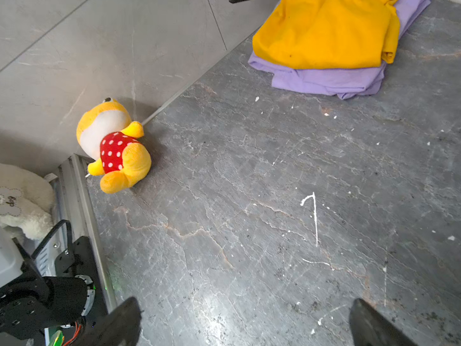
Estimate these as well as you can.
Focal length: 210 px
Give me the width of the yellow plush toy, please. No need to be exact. 5 inches
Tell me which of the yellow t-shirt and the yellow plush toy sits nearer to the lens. the yellow t-shirt
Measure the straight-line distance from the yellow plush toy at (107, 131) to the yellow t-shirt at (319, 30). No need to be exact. 15 inches
